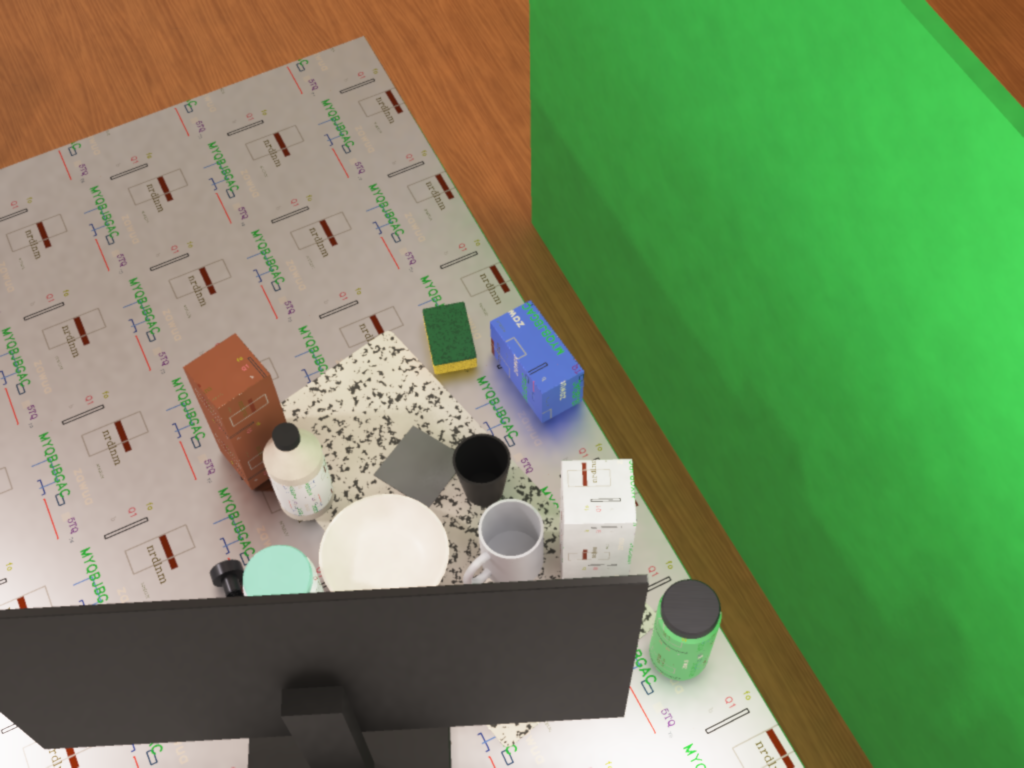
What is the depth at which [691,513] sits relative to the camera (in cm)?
230.4

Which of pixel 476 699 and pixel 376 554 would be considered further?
pixel 376 554

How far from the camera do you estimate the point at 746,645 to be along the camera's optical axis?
218.4 centimetres

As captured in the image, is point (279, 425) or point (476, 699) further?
point (279, 425)

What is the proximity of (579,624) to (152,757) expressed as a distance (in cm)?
60.8

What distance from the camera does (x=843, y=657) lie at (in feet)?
6.594

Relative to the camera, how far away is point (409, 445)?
1.649 metres

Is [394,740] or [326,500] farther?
[326,500]

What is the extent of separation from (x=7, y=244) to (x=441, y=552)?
76.4 centimetres

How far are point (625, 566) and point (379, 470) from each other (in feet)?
1.115

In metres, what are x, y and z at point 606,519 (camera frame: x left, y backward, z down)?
(-0.097, -1.377, 0.139)

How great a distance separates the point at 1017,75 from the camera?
279.0cm

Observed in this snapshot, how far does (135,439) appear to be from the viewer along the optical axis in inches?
65.58

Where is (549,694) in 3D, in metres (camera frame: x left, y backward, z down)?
(-0.036, -1.275, 0.295)

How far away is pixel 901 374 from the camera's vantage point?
149.3 centimetres

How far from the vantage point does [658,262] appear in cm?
206.0

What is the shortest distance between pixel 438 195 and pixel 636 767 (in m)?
0.817
